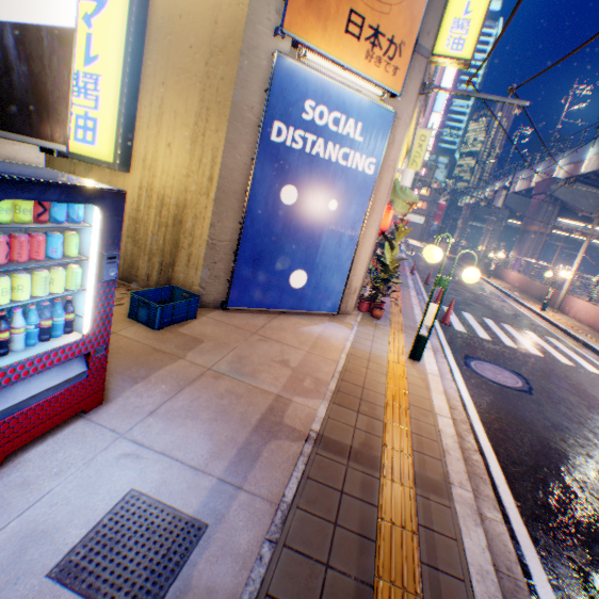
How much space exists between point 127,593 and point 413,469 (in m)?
2.68

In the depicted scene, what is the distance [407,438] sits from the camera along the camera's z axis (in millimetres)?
4065

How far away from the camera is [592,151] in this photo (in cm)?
2449

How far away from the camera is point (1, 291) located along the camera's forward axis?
2.26m

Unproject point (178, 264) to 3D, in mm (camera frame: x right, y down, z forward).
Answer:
(-2220, -647, 6294)

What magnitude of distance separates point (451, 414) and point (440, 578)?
3063 mm

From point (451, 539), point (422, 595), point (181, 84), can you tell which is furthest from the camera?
point (181, 84)

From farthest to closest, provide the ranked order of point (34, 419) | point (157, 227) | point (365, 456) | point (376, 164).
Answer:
point (376, 164)
point (157, 227)
point (365, 456)
point (34, 419)

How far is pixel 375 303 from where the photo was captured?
8359 mm

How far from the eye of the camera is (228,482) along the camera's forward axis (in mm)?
2906

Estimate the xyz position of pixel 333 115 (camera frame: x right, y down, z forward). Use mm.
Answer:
(610, -3327, 6051)

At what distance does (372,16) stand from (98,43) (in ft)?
15.1

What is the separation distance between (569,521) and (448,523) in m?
1.82

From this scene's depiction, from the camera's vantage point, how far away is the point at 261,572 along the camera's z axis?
230cm

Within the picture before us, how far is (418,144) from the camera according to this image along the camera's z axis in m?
20.8

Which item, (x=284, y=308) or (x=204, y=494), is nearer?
(x=204, y=494)

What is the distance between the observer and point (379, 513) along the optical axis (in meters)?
2.97

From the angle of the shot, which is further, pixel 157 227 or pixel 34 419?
pixel 157 227

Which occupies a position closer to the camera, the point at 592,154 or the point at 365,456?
the point at 365,456

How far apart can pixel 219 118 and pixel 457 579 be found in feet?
20.8

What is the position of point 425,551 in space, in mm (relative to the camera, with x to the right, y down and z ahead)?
(996, 1978, 2728)

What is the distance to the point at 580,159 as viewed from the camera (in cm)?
2599

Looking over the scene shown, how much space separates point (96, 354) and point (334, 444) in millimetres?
2491
